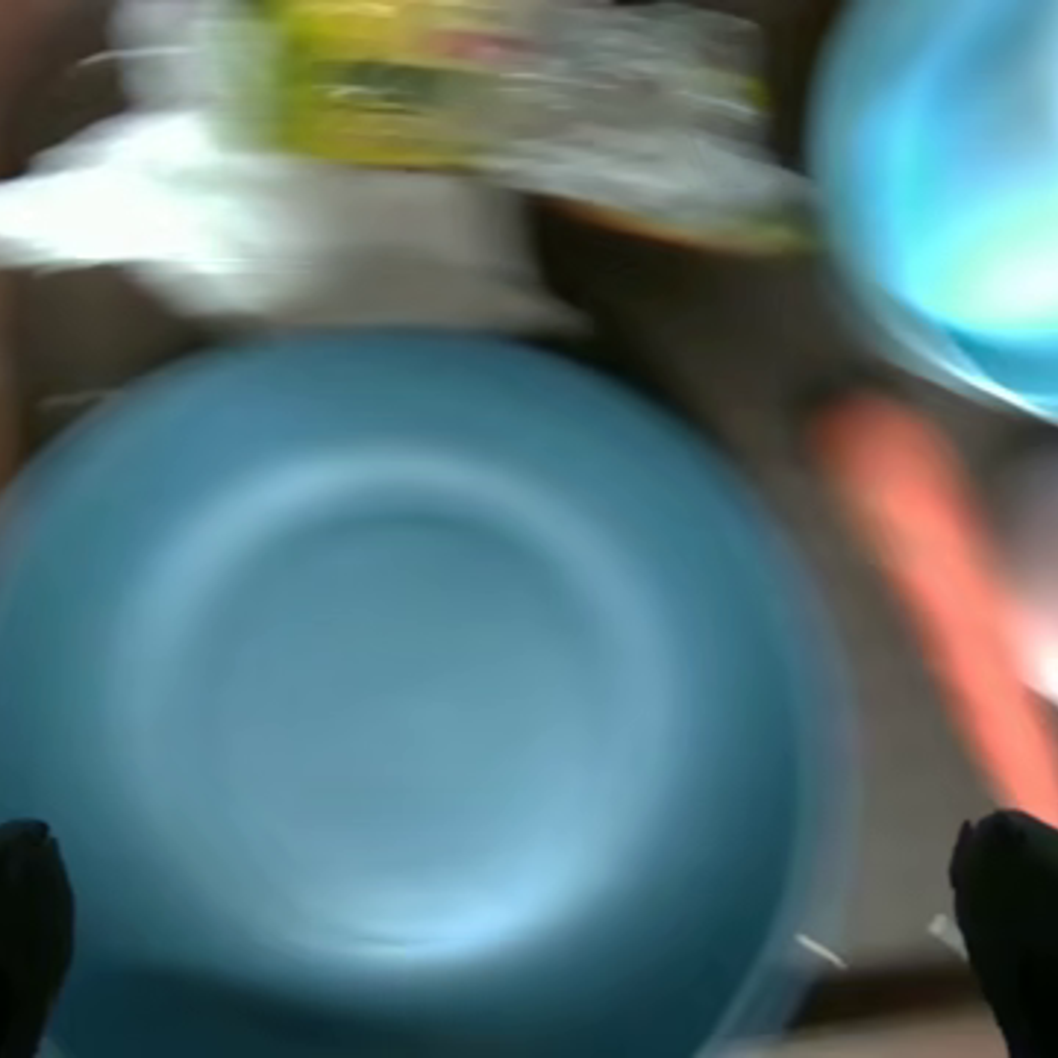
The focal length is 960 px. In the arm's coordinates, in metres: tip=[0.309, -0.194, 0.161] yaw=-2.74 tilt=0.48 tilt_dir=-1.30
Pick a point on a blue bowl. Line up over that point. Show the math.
Blue bowl: at (377, 650)
Going straight down, the gripper lands at: (460, 670)
Gap right in the picture ~ -0.023 m
Gap up in the picture ~ 0.005 m
Picture right, in the arm's axes = (cos(yaw), sin(yaw)) = (cos(-2.74), sin(-2.74)) = (-0.920, -0.391)
Picture up, in the arm's axes = (-sin(yaw), cos(yaw)) = (0.391, -0.920)
Move = gap right * picture right + gap up * picture up = -0.023 * (-0.920, -0.391) + 0.005 * (0.391, -0.920) = (0.023, 0.004) m
Target = tip + move = (0.309, -0.194) + (0.023, 0.004) = (0.332, -0.190) m
Distance to move = sqrt(0.023**2 + 0.004**2) = 0.023 m
Lined up to begin with (within 0.02 m)? 0.023 >= 0.02, so no
